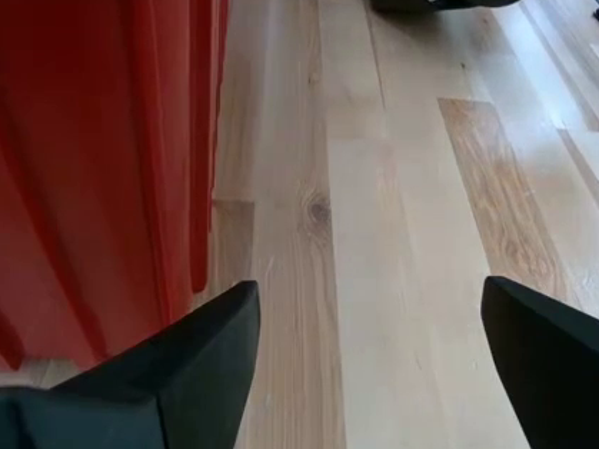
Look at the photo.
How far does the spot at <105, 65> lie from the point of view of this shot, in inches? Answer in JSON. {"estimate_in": 3.8}
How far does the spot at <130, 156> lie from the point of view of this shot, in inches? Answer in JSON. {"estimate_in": 4.5}
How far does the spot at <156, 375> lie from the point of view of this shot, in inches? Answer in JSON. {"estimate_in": 2.5}
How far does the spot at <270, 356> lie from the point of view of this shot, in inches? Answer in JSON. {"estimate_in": 8.3}
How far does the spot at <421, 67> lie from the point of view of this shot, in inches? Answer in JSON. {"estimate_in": 14.6}
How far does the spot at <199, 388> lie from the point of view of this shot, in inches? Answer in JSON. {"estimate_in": 2.8}
